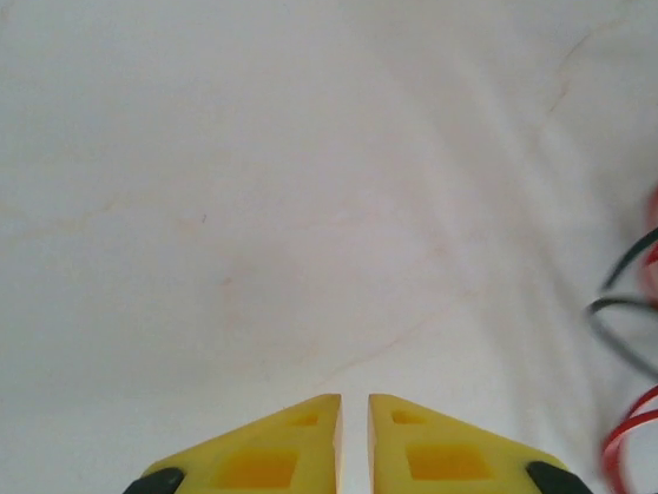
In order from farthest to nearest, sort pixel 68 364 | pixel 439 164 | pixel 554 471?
1. pixel 439 164
2. pixel 68 364
3. pixel 554 471

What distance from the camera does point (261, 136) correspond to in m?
0.152

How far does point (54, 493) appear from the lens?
0.439 feet

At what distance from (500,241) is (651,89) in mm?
94

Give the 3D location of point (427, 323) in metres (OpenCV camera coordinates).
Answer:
(0.033, 0.026, 0.156)

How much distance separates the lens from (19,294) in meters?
0.136

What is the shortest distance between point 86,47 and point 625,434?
0.227m

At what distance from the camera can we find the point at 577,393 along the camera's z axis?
164 mm

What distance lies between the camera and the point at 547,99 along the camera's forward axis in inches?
6.75

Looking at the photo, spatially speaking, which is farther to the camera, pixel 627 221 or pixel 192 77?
pixel 627 221

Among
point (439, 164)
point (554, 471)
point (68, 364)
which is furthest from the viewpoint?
point (439, 164)

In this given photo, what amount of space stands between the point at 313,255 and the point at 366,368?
41 mm

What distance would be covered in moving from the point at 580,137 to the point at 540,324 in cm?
7.4

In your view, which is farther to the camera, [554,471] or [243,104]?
[243,104]

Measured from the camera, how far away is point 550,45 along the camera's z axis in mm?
174

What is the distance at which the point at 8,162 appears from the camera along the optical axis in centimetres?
13.9

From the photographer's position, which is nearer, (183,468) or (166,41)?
(183,468)

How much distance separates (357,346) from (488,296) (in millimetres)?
50

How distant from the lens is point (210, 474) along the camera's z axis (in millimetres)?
64

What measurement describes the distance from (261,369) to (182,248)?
45mm

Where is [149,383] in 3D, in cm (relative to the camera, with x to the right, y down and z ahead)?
(-5.4, 4.1, 14.0)

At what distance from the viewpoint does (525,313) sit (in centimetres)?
16.3

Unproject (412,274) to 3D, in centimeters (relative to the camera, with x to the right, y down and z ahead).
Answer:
(2.8, 0.9, 15.7)
